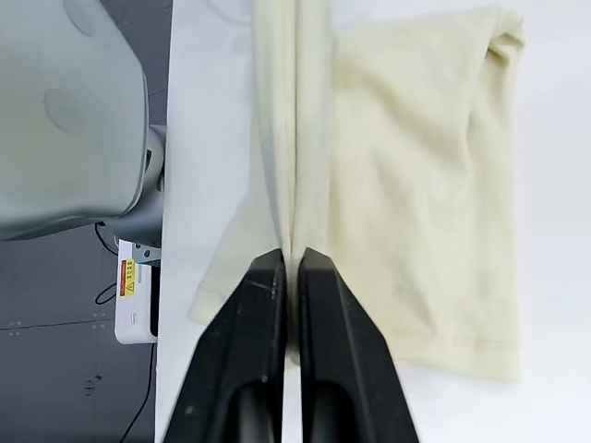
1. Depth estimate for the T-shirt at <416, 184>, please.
0.167 meters.
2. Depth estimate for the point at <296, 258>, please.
0.083 meters.
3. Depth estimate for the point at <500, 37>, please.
0.177 meters.
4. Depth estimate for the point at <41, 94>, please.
0.128 meters.
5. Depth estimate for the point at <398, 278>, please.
0.160 meters.
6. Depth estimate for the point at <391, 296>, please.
0.160 meters.
